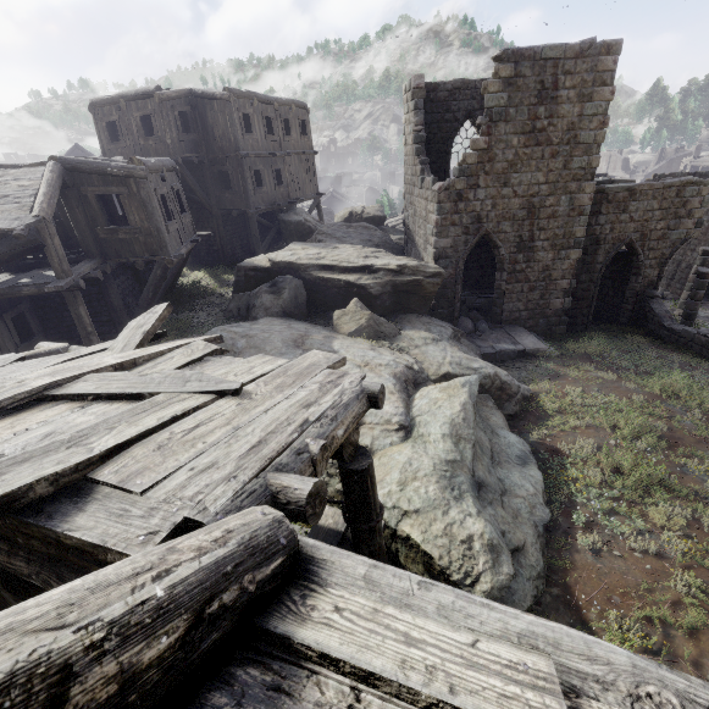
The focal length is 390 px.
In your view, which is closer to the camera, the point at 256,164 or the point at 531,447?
the point at 531,447

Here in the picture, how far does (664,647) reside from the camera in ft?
17.6

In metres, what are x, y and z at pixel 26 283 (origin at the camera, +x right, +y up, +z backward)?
(-9.11, 1.95, -10.67)

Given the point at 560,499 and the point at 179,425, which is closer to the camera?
the point at 179,425

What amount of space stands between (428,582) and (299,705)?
2.46ft

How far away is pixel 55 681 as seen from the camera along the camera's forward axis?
0.80m

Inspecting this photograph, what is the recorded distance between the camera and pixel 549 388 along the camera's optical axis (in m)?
12.8

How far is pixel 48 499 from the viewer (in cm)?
231

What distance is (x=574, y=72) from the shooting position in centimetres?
1345

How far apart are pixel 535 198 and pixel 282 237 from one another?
16.6 metres

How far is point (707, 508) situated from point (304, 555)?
925 cm

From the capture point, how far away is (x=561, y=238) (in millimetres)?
15857

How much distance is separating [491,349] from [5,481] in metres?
15.2

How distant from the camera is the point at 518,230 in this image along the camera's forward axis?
51.0 ft

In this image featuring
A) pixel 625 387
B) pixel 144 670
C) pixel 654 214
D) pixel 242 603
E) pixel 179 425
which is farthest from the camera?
pixel 654 214

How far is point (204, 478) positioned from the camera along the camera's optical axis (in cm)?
241

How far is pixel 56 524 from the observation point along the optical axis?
211 cm

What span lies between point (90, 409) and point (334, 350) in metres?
7.58

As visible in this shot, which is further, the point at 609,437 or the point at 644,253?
the point at 644,253

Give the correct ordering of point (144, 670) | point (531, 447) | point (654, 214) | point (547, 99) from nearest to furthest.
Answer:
point (144, 670)
point (531, 447)
point (547, 99)
point (654, 214)

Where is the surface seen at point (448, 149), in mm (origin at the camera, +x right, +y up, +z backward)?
(4511, 9835, -19109)

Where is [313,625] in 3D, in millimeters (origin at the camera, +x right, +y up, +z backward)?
(-154, -1009, -1428)

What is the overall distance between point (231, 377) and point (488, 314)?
16.0 meters
